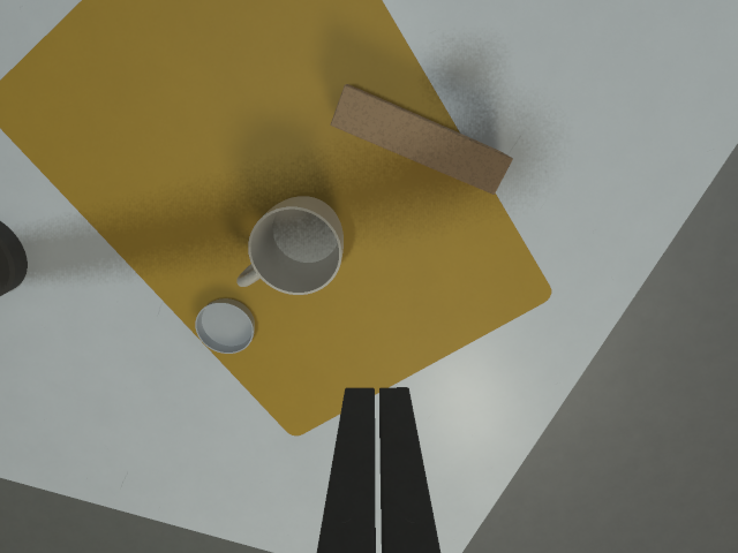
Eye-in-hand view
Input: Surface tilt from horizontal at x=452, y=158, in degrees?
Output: Roughly 0 deg
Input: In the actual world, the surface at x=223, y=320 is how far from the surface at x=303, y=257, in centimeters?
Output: Roughly 11.7 cm
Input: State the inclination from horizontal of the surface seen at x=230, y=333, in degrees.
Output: Roughly 0 deg
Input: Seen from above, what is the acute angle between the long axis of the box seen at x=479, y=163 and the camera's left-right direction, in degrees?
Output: Roughly 22 deg
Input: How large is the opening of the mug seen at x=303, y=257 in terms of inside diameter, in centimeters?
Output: Roughly 7.4 cm
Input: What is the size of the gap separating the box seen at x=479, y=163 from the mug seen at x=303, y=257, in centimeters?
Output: Roughly 6.5 cm
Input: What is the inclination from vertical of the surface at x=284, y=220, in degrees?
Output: Roughly 90 deg
